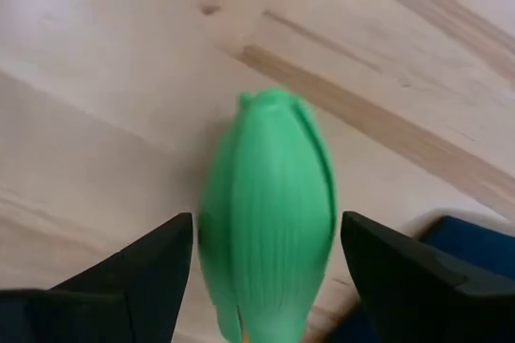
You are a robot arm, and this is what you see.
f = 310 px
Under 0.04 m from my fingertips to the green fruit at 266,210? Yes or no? Yes.
